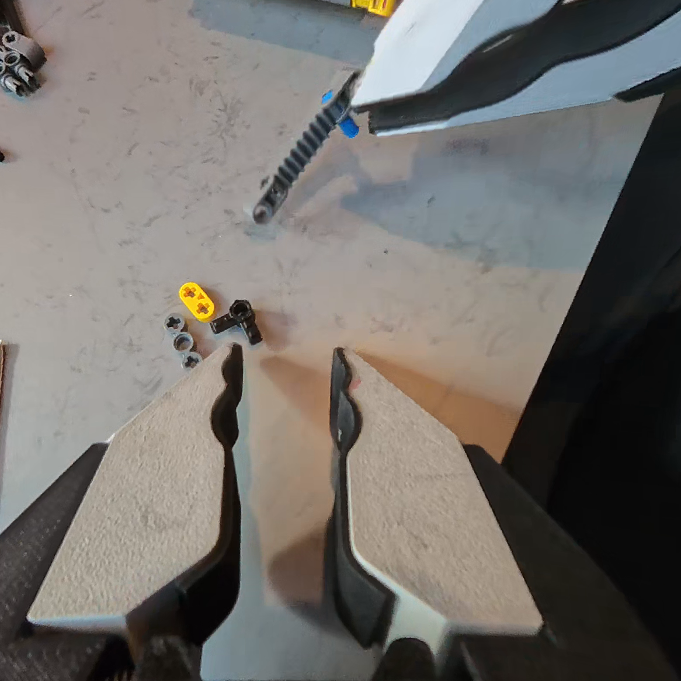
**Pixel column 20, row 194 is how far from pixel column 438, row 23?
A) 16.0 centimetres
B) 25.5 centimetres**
A

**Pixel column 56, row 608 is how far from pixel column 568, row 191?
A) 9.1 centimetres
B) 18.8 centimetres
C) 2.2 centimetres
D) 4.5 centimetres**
B

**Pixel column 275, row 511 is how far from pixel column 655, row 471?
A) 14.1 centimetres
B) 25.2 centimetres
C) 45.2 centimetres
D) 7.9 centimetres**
A

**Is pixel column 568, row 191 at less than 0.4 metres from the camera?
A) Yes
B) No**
A

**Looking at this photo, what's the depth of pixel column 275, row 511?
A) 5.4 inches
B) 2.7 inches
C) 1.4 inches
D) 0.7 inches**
A

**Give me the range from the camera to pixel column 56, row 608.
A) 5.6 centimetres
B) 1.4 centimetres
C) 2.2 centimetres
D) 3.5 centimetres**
A

